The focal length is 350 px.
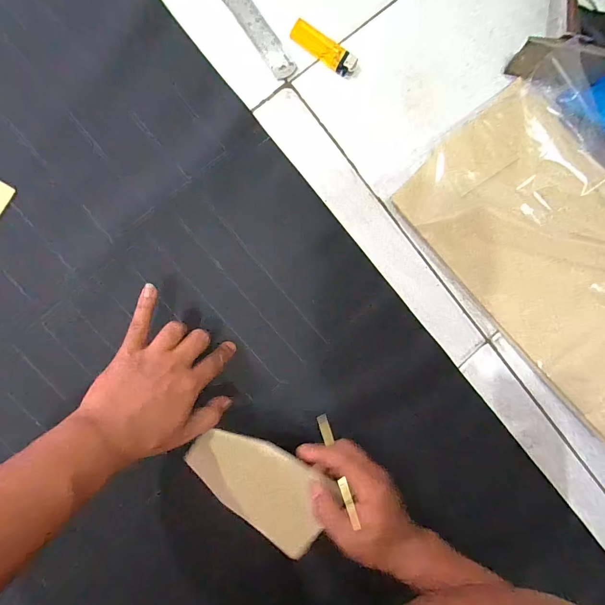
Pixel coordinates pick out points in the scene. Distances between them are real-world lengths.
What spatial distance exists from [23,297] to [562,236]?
619 mm

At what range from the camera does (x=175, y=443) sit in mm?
312

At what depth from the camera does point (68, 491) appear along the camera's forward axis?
237mm

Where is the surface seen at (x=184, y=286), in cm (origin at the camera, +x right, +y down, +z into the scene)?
(-13.2, -1.7, 38.8)

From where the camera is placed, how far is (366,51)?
0.418m

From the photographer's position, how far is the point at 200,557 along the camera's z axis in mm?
410

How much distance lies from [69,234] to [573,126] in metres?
0.588

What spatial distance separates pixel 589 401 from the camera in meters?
0.458

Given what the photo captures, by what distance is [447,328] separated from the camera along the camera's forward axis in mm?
444

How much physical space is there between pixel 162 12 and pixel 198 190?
199 millimetres

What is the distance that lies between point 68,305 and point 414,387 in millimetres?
413

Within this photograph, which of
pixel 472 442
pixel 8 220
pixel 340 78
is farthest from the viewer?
pixel 472 442

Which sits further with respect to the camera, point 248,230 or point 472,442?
point 472,442

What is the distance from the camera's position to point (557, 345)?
45.2 cm

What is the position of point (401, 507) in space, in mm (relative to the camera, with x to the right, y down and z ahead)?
(100, 207, 351)

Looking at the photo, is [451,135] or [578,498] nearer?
[451,135]

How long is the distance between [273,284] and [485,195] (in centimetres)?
27.9

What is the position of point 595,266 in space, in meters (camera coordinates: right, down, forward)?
(0.362, -0.045, 0.429)

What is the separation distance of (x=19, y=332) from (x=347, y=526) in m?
0.387

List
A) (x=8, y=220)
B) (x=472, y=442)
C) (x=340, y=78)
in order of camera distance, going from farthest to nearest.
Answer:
(x=472, y=442) > (x=340, y=78) > (x=8, y=220)

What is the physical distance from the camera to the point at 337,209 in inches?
16.25

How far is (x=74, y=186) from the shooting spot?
0.365m
